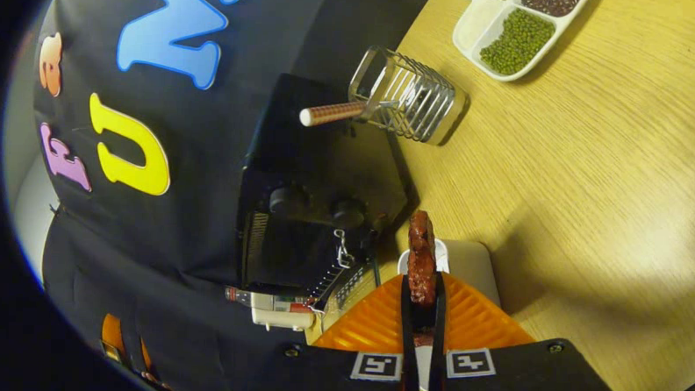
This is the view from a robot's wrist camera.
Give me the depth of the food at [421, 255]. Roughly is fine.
11 centimetres or so.

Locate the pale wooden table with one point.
[644, 124]

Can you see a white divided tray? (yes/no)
yes

